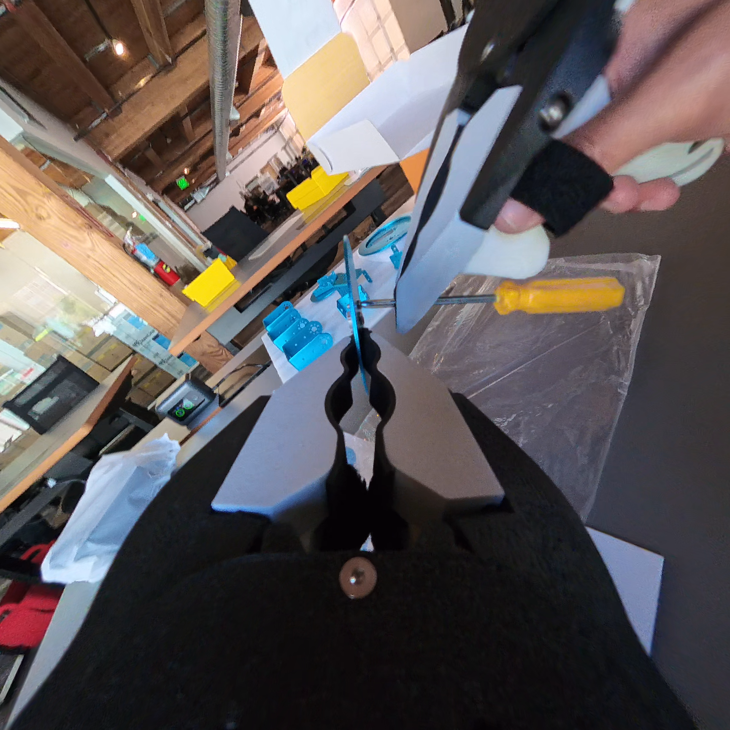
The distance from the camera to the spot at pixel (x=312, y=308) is 562 mm.
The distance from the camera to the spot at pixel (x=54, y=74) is 4027 mm.
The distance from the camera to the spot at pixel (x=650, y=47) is 99 mm.
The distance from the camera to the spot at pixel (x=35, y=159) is 2992 mm.
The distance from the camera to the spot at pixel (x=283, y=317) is 553 mm.
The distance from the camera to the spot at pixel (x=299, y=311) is 594 mm.
